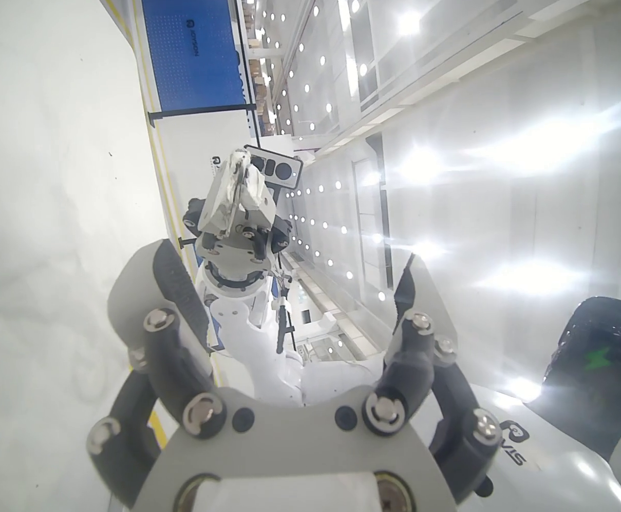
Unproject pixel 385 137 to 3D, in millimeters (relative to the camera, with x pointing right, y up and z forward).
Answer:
(1542, 2441, 4995)

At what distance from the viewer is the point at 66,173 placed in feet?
0.866

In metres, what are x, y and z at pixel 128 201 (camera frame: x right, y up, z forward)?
(-0.332, 0.099, 0.428)

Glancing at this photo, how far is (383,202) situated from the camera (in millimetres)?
5315

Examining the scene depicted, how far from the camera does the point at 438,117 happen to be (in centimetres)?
413.9

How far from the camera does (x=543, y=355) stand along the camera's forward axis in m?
3.512

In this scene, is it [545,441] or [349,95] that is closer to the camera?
[545,441]

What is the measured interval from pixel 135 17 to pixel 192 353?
3.746 m

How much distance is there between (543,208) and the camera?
3.733m

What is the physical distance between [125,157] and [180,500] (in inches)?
21.90

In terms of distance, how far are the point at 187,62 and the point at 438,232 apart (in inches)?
176.16

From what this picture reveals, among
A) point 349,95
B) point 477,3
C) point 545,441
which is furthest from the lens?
point 349,95

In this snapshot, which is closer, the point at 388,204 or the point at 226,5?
the point at 226,5

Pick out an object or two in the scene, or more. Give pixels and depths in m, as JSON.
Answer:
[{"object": "blue panel", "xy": [190, 41], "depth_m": 2.397}]

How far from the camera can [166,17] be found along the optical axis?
2.286 m

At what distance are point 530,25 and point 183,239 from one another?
562.3 cm

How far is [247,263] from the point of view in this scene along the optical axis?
222mm

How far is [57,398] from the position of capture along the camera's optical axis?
0.207 m
